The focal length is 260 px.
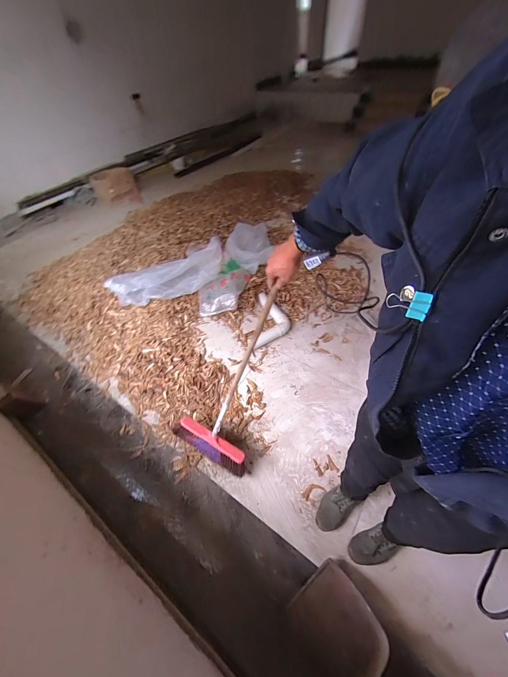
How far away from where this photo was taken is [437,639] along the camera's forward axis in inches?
32.65

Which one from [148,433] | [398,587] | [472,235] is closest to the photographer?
[472,235]

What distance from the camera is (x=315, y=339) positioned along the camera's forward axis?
1.627m

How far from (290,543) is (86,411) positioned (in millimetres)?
1236

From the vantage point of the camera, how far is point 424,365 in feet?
0.801

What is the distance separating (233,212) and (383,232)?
2.639 meters

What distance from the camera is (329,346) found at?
1585 millimetres

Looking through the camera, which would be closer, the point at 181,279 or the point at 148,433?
the point at 148,433

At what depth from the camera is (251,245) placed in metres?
2.043

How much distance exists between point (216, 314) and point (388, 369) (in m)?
1.497

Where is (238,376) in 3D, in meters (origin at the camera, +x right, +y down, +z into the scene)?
(-0.055, 0.140, 0.933)

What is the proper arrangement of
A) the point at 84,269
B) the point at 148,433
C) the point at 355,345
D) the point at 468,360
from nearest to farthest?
the point at 468,360 < the point at 148,433 < the point at 355,345 < the point at 84,269

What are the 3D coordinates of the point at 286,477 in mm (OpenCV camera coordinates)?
(150, 634, 1167)

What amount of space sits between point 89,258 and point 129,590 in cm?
231.9

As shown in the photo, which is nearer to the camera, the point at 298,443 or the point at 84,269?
the point at 298,443

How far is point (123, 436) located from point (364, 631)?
123.2cm

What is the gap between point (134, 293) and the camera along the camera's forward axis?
1.789 meters

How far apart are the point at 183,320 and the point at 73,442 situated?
3.014 ft

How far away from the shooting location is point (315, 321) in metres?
1.706

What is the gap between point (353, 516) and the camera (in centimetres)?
105.9

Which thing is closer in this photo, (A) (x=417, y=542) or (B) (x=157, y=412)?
(A) (x=417, y=542)

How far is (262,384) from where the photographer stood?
146.1 centimetres

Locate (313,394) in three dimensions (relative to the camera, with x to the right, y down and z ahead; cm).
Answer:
(32.4, 30.7, 139.9)
